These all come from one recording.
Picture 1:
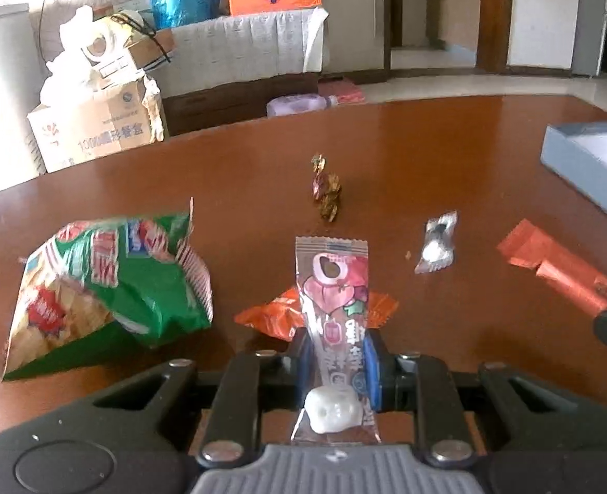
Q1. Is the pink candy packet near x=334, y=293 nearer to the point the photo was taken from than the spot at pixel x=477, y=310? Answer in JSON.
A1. {"result": true}

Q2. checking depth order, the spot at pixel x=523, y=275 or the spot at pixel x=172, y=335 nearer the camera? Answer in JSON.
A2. {"result": "spot at pixel x=172, y=335"}

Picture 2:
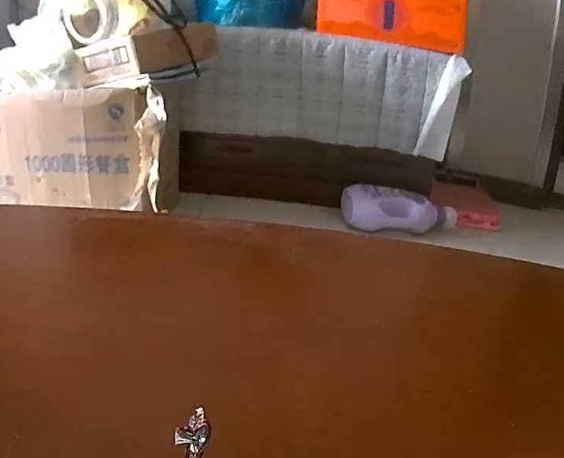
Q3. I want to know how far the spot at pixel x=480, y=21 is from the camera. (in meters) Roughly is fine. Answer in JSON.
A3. {"result_m": 1.93}

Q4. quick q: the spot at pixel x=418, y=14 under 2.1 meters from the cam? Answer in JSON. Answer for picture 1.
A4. {"result": false}

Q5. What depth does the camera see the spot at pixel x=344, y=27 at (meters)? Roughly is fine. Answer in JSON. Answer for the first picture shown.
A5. {"result_m": 2.02}

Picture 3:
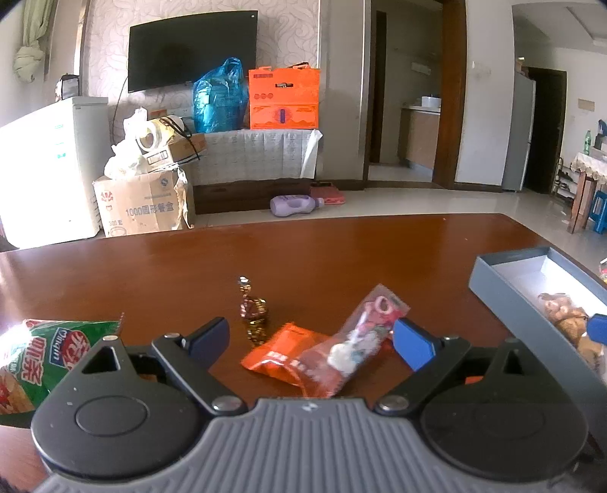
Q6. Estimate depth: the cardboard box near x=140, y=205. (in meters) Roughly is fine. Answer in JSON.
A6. {"result_m": 1.25}

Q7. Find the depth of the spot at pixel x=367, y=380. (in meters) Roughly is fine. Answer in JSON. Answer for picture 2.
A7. {"result_m": 0.24}

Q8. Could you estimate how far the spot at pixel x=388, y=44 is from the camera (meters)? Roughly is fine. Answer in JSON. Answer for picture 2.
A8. {"result_m": 1.58}

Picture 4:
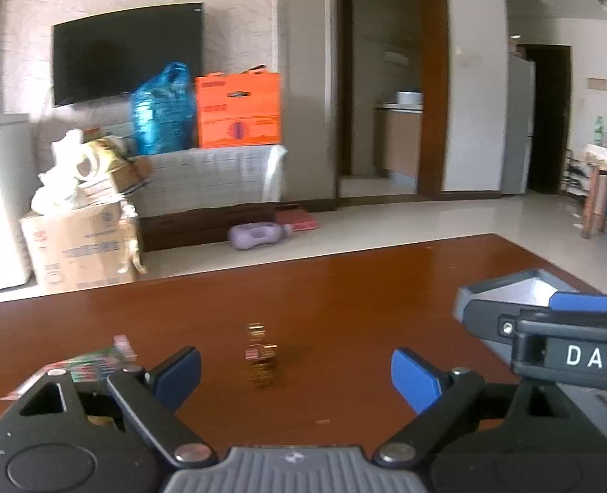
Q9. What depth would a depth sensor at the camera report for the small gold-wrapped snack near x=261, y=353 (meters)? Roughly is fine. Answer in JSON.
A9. {"result_m": 0.34}

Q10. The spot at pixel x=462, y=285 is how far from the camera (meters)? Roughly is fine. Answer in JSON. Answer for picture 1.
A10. {"result_m": 0.24}

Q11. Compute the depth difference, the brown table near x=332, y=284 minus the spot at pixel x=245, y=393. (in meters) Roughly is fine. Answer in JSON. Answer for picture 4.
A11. {"result_m": 0.20}

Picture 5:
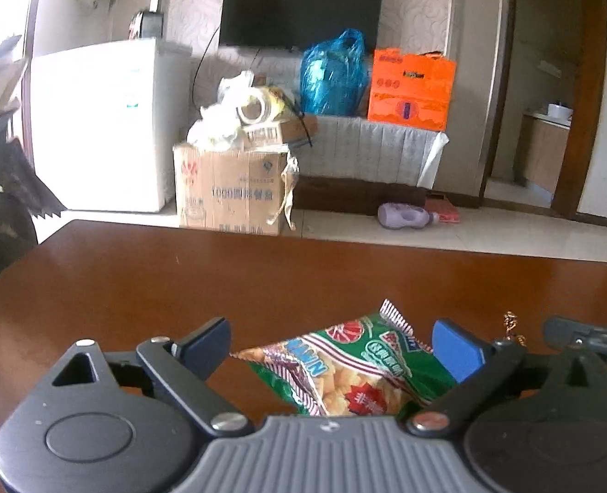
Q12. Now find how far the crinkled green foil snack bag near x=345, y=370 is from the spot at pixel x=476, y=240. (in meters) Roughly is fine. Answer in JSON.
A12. {"result_m": 1.80}

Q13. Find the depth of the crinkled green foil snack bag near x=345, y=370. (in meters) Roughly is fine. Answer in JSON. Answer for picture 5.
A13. {"result_m": 0.19}

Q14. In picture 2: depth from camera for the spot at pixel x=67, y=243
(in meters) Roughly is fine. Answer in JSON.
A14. {"result_m": 0.34}

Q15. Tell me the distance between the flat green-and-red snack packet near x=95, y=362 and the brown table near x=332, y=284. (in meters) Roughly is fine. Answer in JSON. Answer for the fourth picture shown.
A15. {"result_m": 0.35}

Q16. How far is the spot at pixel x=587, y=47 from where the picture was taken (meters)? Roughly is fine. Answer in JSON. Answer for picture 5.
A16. {"result_m": 1.73}

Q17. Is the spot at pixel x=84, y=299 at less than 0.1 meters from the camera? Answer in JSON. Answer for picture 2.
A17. {"result": false}

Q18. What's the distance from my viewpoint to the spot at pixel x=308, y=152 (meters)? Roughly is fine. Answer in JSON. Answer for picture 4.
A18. {"result_m": 2.33}

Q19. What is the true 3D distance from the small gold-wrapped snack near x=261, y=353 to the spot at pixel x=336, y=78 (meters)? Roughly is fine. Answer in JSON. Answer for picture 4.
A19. {"result_m": 2.26}

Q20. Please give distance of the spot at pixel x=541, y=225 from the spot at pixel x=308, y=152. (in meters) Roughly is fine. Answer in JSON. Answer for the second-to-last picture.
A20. {"result_m": 2.01}

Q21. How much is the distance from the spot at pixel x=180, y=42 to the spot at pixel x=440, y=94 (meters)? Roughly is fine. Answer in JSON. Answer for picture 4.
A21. {"result_m": 2.07}

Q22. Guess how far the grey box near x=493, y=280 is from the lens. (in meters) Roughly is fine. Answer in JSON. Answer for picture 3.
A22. {"result_m": 0.26}

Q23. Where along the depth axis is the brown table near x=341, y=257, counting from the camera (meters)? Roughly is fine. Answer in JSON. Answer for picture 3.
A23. {"result_m": 0.36}

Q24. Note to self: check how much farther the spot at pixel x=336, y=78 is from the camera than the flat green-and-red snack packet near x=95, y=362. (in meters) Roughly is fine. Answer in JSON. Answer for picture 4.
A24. {"result_m": 1.94}

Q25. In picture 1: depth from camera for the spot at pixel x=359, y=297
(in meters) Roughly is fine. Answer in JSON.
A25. {"result_m": 0.16}

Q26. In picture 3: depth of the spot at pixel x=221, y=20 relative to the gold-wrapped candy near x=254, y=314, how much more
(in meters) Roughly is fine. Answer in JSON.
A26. {"result_m": 1.19}

